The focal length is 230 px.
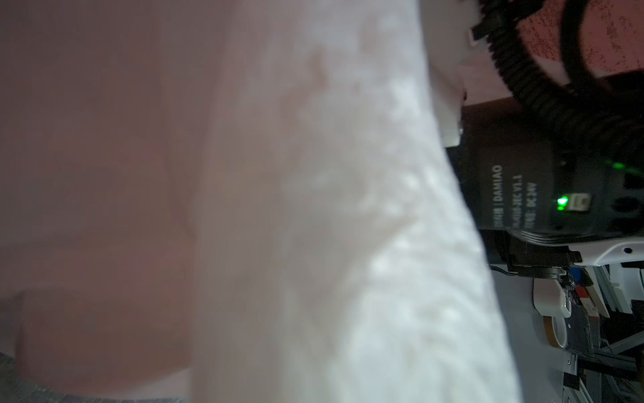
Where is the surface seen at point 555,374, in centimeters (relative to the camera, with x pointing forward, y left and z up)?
(52.3, -54.9, -38.1)

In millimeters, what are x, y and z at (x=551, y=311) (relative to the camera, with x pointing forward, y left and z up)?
(511, -526, -237)

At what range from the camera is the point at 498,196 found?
101 mm

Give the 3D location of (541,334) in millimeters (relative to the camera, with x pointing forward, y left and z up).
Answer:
(523, -515, -293)

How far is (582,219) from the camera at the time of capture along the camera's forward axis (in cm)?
9.1

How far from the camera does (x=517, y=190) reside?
9.7 centimetres

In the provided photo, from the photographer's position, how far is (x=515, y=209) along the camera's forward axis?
10.0 cm

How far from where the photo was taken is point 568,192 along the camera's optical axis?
8.9cm

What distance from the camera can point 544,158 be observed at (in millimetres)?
92

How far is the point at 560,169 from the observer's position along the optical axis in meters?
0.090

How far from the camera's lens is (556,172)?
0.090 metres

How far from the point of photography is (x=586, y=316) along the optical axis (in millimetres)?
653
